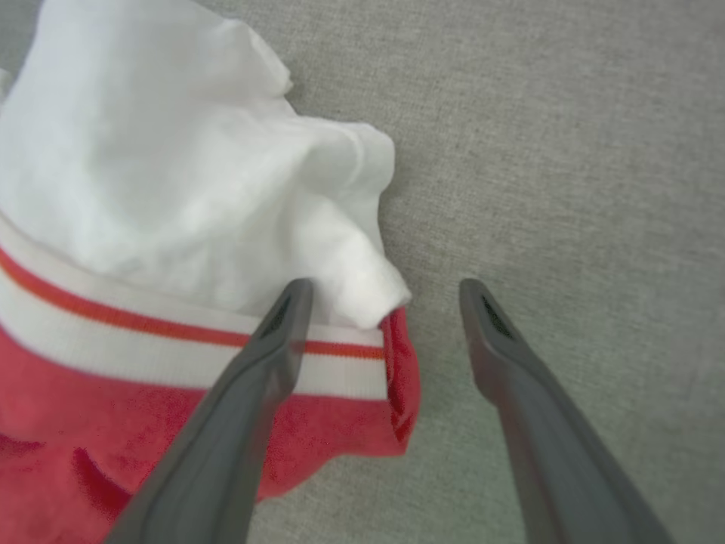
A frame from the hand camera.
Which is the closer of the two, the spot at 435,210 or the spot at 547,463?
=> the spot at 547,463
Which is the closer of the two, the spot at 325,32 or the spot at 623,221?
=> the spot at 623,221
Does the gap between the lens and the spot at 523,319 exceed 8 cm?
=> yes
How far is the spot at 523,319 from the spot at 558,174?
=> 5.4 cm
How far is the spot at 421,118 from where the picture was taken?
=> 14.1 cm
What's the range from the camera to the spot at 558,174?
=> 12.9 cm
